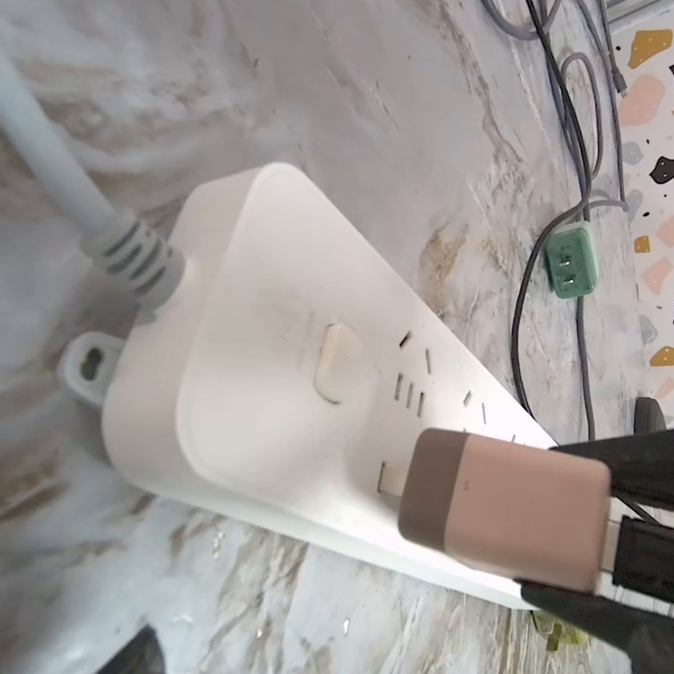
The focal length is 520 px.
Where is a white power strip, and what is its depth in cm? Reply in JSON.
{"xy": [284, 378], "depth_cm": 11.2}
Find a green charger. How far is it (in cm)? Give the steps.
Position in the image: (567, 247)
Edges: (564, 227), (579, 297)
Span in the image = sqrt((579 - 564)^2 + (297 - 227)^2) = 72 px
Real span ≈ 4.5 cm
Distance from the camera = focal length * real span / span in the image = 520 * 4.5 / 72 = 32.5 cm
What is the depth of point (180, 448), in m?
0.092
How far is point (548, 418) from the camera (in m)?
0.337
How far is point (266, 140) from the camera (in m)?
0.158
